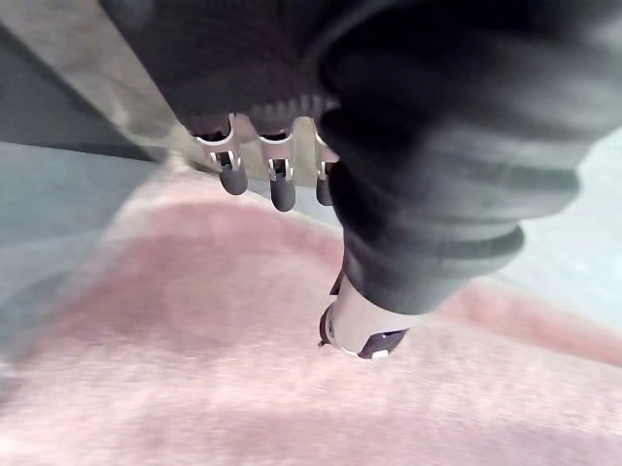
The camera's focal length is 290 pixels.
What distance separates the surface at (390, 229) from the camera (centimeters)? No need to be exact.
7 cm
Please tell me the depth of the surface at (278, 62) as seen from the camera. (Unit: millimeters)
73 mm
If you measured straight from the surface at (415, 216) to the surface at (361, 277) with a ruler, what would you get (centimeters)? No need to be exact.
3 cm
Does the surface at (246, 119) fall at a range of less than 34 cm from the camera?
yes
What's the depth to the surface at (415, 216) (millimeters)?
64 mm
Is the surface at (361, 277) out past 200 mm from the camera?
no
